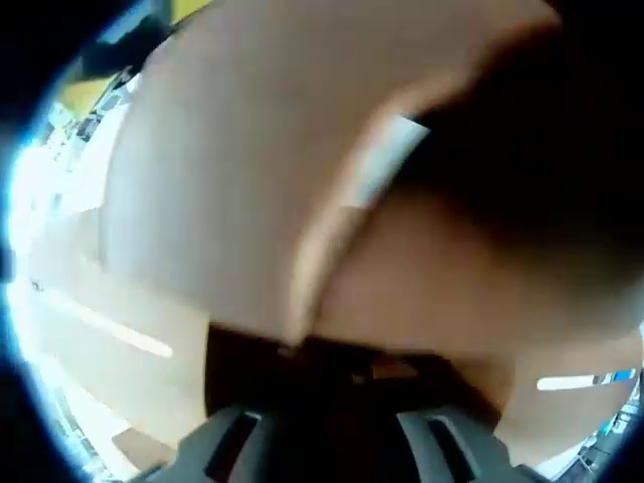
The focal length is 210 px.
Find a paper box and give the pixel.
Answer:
(242, 181)

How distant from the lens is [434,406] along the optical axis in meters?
0.057
